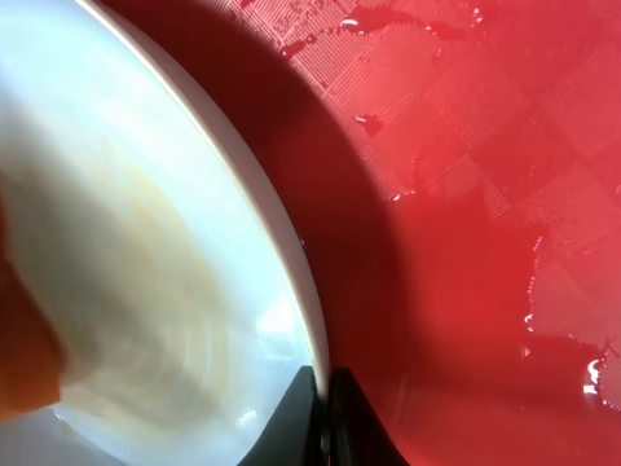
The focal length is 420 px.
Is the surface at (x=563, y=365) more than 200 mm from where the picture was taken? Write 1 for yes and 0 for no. 0
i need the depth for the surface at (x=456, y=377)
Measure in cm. Approx. 9.0 cm
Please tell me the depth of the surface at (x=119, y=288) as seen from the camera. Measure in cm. Approx. 11.5 cm
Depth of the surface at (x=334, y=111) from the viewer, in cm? Approx. 8.0 cm
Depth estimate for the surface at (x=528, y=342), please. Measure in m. Approx. 0.081 m
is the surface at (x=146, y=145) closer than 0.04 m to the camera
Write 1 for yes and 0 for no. 0
